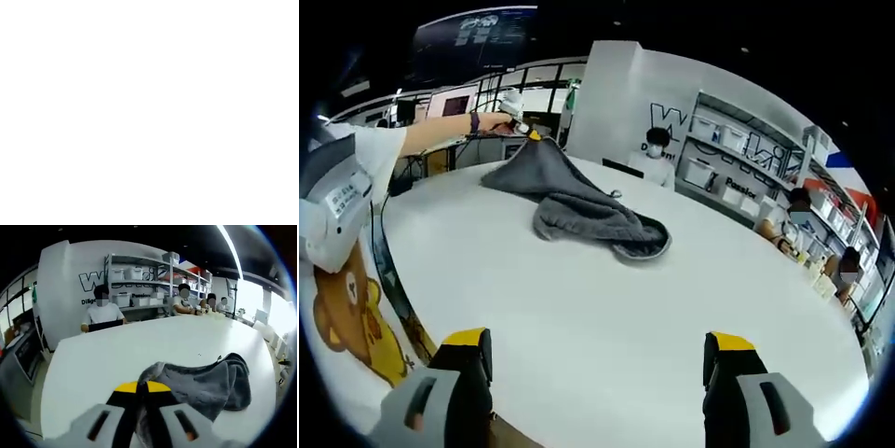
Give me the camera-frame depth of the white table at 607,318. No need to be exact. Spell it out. twenty-five centimetres
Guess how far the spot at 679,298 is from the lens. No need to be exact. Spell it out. thirty-one centimetres
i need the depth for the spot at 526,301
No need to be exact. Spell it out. twenty-five centimetres
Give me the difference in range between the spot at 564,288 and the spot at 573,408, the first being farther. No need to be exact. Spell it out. fourteen centimetres
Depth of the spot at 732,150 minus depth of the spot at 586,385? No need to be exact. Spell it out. one hundred thirty-seven centimetres
